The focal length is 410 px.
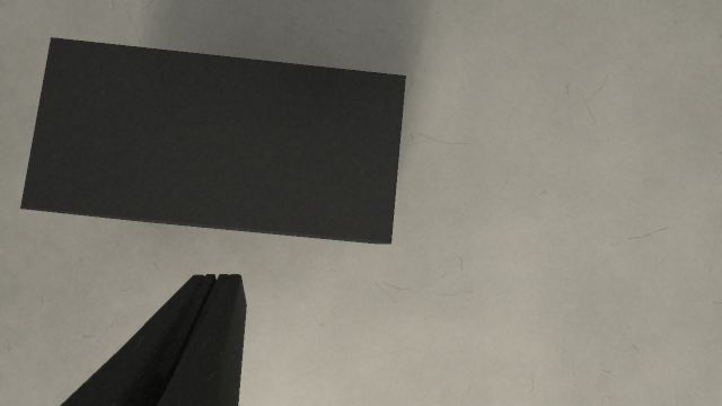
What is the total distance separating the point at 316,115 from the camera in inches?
6.84

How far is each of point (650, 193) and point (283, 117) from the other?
0.244 metres

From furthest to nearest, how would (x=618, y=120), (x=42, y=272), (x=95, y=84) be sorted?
(x=618, y=120)
(x=42, y=272)
(x=95, y=84)

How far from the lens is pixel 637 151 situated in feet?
0.898

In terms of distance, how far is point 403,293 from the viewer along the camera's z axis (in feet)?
0.849

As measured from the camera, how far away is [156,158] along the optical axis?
16.9cm

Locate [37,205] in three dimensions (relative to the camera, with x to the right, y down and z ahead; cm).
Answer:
(-12.9, 0.1, 16.6)

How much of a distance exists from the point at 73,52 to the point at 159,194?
0.230 feet

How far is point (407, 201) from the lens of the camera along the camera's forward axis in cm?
26.4

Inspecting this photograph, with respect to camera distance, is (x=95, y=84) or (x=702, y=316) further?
(x=702, y=316)

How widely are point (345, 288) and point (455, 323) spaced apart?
71 millimetres

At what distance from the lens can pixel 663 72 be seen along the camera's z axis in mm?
280

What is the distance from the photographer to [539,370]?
25.7 centimetres

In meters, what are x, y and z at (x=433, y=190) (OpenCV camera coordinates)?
(0.047, -0.008, 0.266)

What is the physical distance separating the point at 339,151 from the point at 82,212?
10.5 centimetres

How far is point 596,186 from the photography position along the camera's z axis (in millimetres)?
270

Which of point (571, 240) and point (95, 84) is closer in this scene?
point (95, 84)

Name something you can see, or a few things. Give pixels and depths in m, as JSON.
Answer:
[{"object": "box", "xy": [216, 142], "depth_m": 0.171}]
